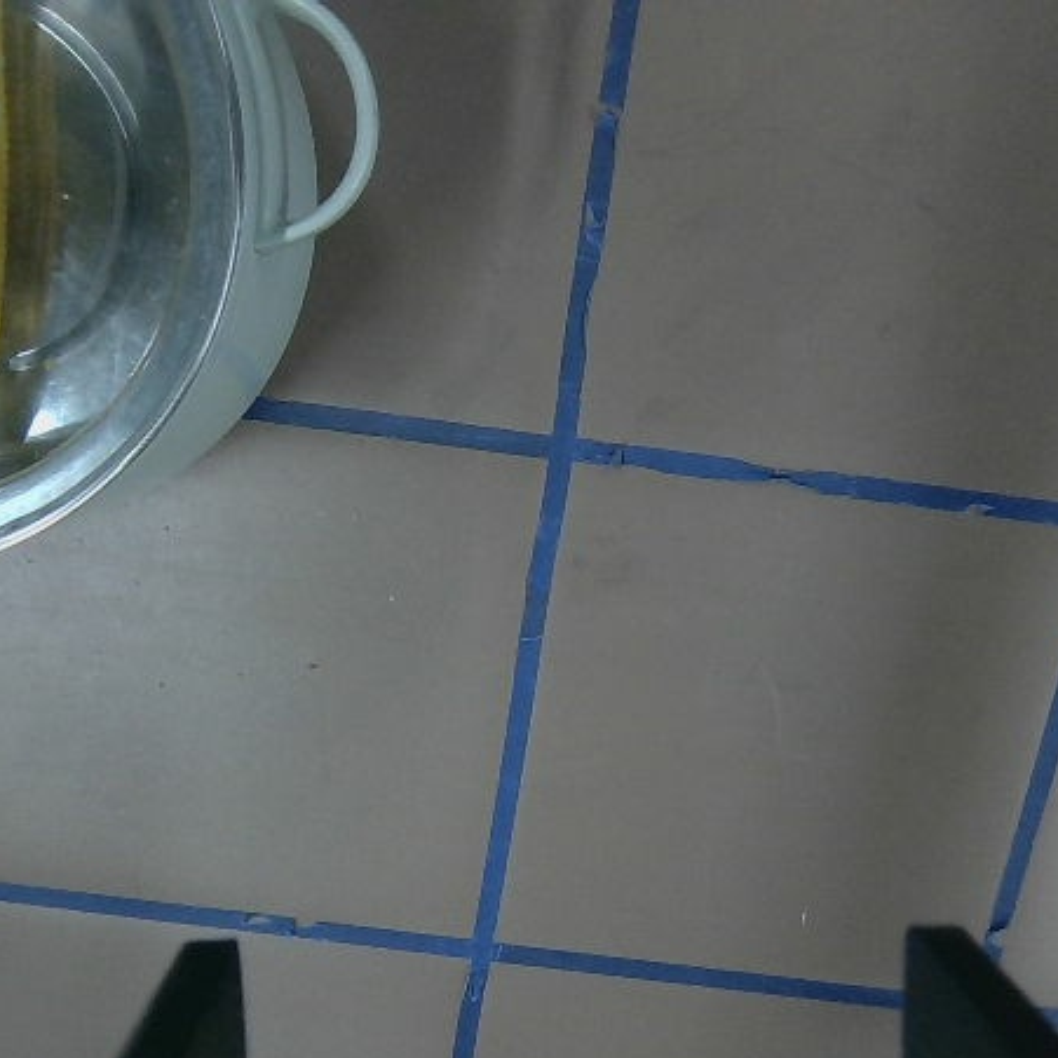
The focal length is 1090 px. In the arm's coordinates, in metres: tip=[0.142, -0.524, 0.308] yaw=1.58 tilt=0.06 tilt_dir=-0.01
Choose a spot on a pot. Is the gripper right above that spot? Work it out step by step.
Pot: at (263, 306)
Going straight down, the gripper lands at: (516, 571)
Offset right in the picture ≈ -0.082 m
Offset up in the picture ≈ 0.107 m
Picture right, in the arm's axes = (cos(yaw), sin(yaw)) = (cos(1.58), sin(1.58)) = (-0.009, 1.000)
Picture up, in the arm's axes = (-sin(yaw), cos(yaw)) = (-1.000, -0.009)
Move = offset right × picture right + offset up × picture up = -0.082 × (-0.009, 1.000) + 0.107 × (-1.000, -0.009) = (-0.106, -0.083) m
New position = tip + move = (0.142, -0.524) + (-0.106, -0.083) = (0.036, -0.607) m
Length of the move = √((-0.106)² + (-0.083)²) = 0.135 m
Lined up (within 0.02 m)? 0.135 ≥ 0.02, so no
